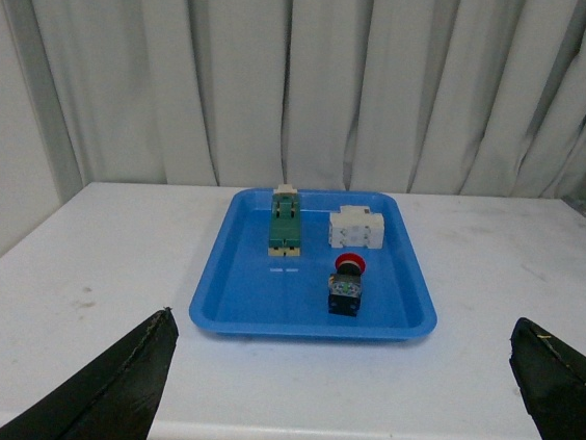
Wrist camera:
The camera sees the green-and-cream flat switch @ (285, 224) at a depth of 23.2 inches.
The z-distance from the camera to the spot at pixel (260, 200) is 27.0 inches.
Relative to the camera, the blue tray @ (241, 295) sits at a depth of 19.8 inches.
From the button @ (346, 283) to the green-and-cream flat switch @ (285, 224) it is 6.0 inches.
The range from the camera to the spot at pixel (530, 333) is 3.6 inches.
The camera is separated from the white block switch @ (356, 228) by 22.7 inches.
